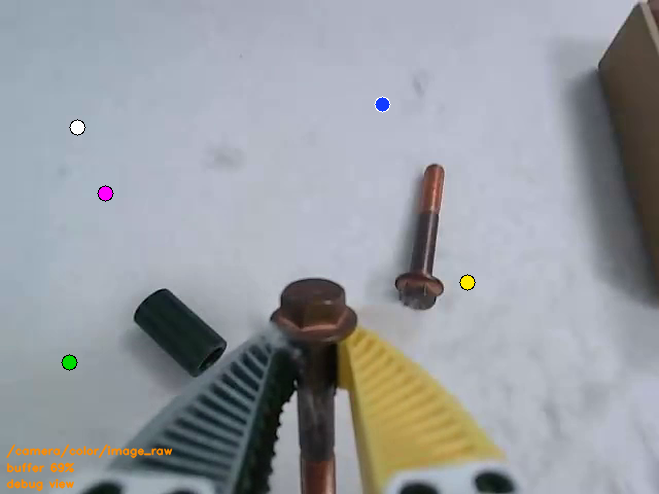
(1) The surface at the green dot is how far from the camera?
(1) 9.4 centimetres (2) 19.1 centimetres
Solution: 2
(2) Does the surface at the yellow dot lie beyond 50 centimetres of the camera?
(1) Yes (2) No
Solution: 2
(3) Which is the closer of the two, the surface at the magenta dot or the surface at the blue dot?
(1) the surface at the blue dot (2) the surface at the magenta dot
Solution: 2
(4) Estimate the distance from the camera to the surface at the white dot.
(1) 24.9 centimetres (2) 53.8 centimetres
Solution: 1
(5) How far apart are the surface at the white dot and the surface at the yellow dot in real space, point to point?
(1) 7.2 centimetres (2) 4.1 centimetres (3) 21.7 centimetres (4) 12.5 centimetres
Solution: 3
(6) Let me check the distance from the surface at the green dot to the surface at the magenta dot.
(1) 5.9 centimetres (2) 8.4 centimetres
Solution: 2
